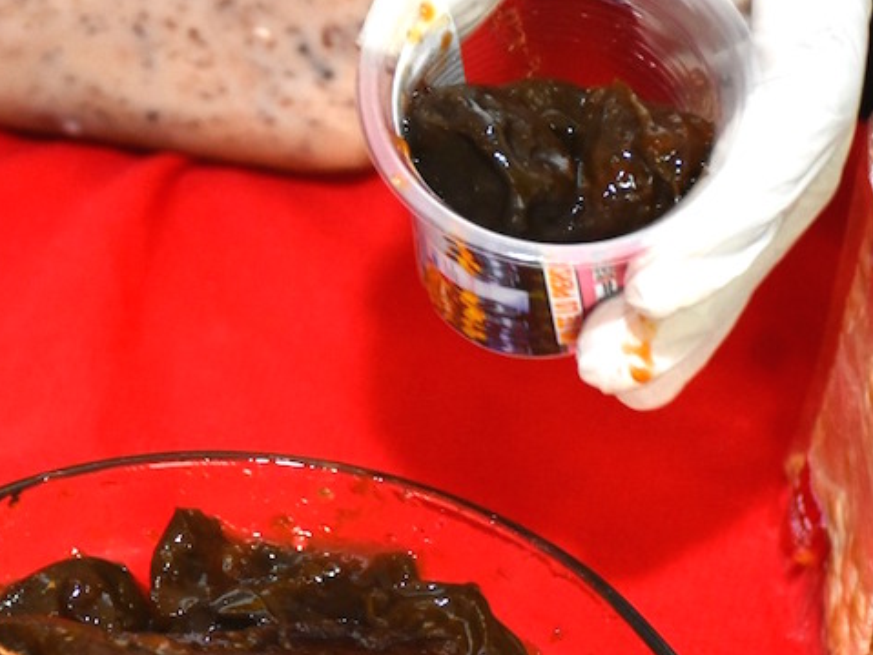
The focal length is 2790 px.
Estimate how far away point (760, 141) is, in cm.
55.5
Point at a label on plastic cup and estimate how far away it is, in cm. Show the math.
Pixel: (511, 294)
Edge pixels: (418, 272), (615, 294)
Span in pixels = sqrt((615 - 418)^2 + (294 - 272)^2) = 198 px
True span: about 3.9 cm
Depth = focal length * true span / span in pixels = 2790 * 3.9 / 198 = 55.0 cm
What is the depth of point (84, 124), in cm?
70.2
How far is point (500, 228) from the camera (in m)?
0.546
